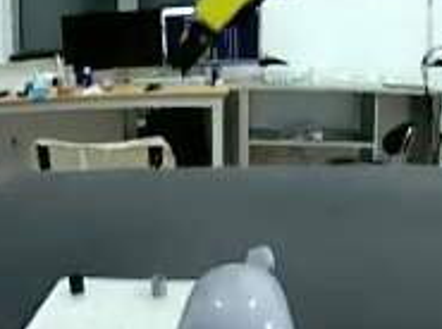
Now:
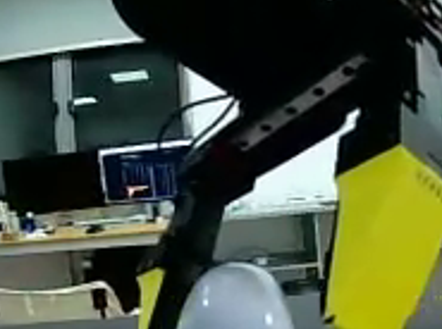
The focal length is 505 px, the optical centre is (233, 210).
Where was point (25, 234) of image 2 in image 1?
[81, 90]
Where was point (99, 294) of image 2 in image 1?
[155, 150]
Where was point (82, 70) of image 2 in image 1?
out of view
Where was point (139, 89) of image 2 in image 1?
out of view
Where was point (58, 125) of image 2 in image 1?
out of view
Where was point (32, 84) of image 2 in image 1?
out of view
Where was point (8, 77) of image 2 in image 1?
out of view
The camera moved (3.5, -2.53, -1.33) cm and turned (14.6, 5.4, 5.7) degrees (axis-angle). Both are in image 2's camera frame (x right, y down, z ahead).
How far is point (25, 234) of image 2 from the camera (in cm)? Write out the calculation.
In image 1: (81, 90)
Lens distortion: too large to triangulate
Estimated depth: about 228.0 cm
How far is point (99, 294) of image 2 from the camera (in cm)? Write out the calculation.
In image 1: (155, 150)
Lens distortion: too large to triangulate
Estimated depth: about 151.7 cm
